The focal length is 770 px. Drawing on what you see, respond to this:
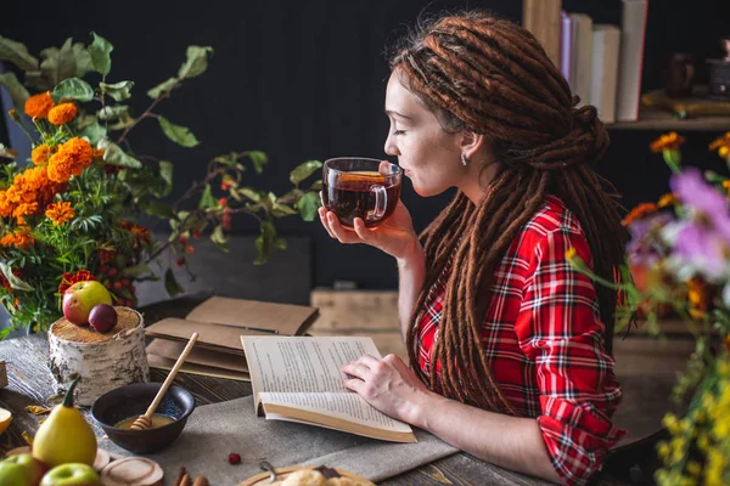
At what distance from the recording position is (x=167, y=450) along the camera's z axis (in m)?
1.12

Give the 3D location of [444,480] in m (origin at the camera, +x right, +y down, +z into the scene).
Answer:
(0.11, 0.33, 1.07)

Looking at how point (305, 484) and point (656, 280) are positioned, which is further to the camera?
point (305, 484)

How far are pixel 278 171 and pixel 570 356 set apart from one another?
6.07ft

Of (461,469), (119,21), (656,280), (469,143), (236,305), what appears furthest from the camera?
(119,21)

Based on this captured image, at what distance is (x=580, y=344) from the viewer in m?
1.11

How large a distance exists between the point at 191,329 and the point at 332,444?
1.51ft

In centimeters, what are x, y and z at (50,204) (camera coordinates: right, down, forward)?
(-60, -7, 146)

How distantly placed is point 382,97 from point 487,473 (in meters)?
1.85

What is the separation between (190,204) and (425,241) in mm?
1347

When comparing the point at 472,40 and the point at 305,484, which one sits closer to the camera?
the point at 305,484

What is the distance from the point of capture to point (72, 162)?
144cm

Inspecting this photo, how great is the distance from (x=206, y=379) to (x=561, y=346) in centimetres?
64

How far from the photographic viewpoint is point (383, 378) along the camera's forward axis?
1257mm

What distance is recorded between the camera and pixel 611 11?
2.65 meters

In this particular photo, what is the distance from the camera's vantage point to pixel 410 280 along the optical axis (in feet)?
5.02

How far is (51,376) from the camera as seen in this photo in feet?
4.36

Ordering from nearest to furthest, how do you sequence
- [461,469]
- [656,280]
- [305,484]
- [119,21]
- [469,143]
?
[656,280] < [305,484] < [461,469] < [469,143] < [119,21]

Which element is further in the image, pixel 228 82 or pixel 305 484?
pixel 228 82

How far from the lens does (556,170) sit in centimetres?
129

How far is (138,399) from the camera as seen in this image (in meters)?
1.19

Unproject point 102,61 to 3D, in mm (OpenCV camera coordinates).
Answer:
(-610, -423, 1780)

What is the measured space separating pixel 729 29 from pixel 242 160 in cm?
176
